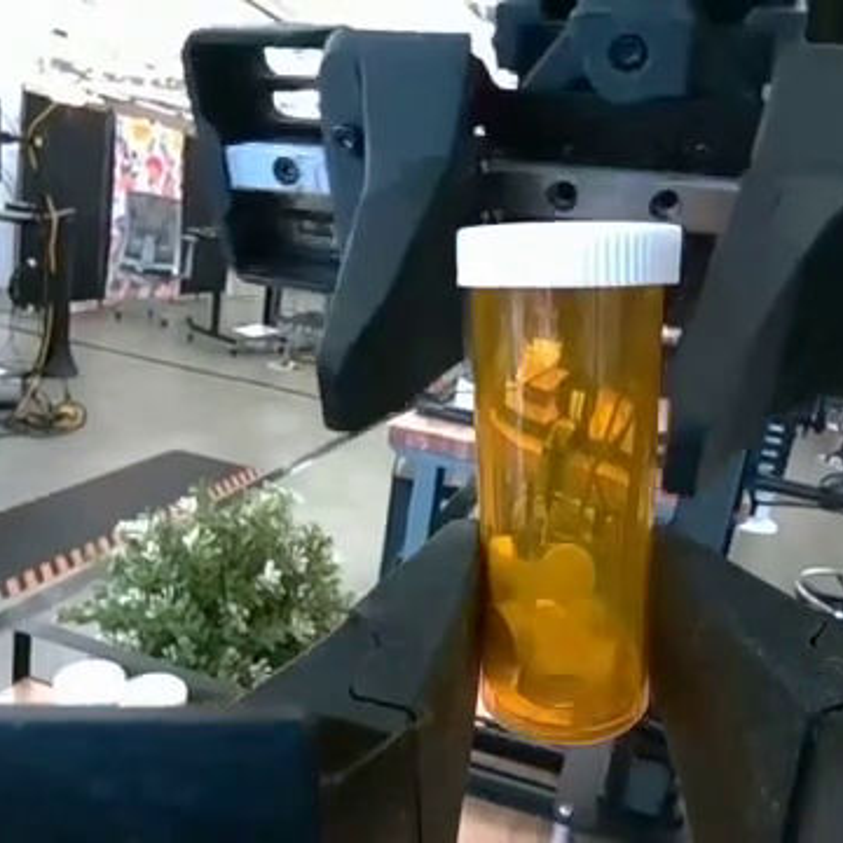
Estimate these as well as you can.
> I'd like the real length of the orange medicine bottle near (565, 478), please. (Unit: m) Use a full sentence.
The maximum extent of the orange medicine bottle near (565, 478) is roughly 0.062 meters.
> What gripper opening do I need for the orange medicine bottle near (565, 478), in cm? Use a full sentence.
The orange medicine bottle near (565, 478) measures 2.2 centimeters across.
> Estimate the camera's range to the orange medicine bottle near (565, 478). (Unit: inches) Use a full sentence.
Looking through the camera, the orange medicine bottle near (565, 478) is about 3.5 inches away.
